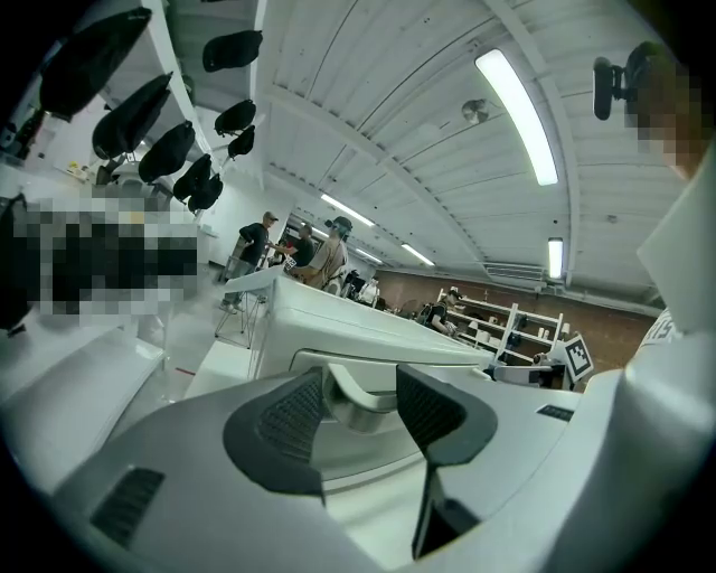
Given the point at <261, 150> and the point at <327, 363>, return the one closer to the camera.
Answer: The point at <327, 363>.
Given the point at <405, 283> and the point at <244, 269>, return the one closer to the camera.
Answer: The point at <244, 269>.
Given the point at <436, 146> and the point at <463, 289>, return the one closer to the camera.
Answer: The point at <436, 146>.
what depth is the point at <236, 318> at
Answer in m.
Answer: 2.23 m.
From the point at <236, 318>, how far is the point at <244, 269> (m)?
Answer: 0.77 m.
